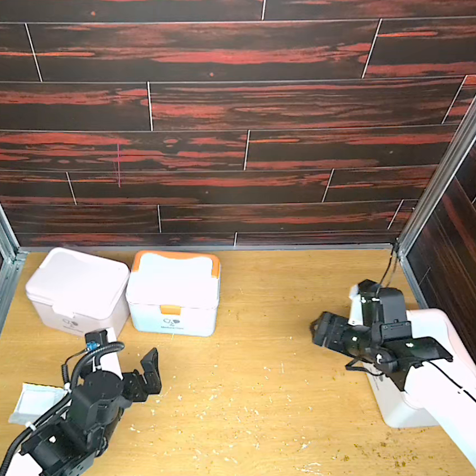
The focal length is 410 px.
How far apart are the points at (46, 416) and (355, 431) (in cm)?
64.8
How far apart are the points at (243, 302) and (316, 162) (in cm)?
40.1
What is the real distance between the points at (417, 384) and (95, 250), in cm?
92.8
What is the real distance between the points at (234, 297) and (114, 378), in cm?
57.0
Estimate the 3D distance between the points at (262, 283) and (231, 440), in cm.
44.9
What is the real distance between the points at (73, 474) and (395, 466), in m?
0.654
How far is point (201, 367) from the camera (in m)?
0.978
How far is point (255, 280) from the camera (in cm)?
114.6
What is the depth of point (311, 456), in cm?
85.8
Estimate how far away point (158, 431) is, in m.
0.887
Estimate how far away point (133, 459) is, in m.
0.851
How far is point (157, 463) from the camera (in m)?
0.845
